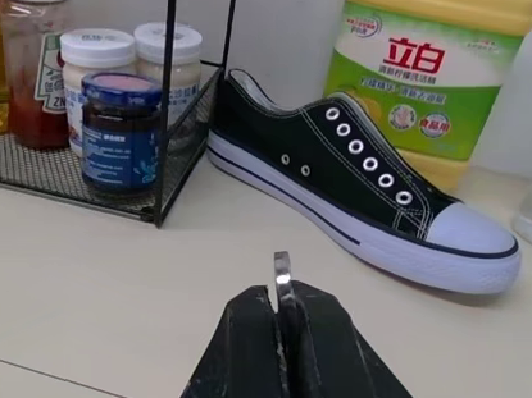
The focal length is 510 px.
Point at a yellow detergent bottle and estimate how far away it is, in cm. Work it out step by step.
Pixel: (436, 24)
Opposite edges: (346, 1), (508, 69)
Span in the image = √((508 − 346)² + (69 − 1)²) = 176 px
True span ≈ 13.9 cm
Distance from the camera = focal length × true span / span in the image = 510 × 13.9 / 176 = 40.3 cm
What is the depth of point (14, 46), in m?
0.39
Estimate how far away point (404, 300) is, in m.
0.34
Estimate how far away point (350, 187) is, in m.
0.37
